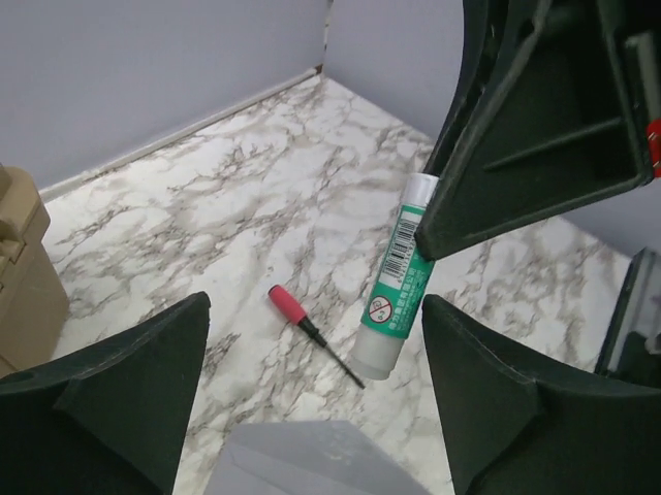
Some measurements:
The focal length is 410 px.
To reach the glue stick, the hand has to go right.
The arm's lateral step to align the jaws with the screwdriver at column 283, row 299 is 2.2 inches left.
The along-axis distance from the fingertips to the screwdriver works out to 7.7 inches.
The distance between the lens and the glue stick is 5.8 inches.
